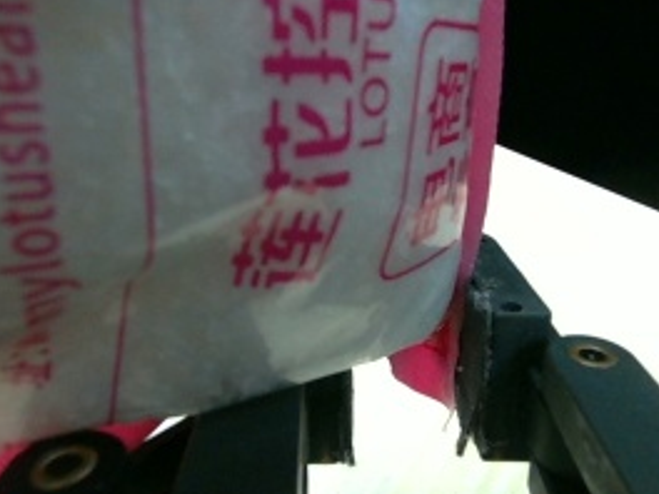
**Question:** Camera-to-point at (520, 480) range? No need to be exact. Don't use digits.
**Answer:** One hundred seventy-nine millimetres.

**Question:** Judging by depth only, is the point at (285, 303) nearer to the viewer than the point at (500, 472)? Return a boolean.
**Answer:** True

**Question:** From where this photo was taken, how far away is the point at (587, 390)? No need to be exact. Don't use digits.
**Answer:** Sixty-four millimetres.

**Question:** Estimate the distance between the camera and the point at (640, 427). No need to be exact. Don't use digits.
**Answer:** Fifty-eight millimetres.

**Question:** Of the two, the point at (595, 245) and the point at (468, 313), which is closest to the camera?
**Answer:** The point at (468, 313).

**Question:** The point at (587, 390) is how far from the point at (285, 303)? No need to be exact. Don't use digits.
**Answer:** Thirty-eight millimetres.

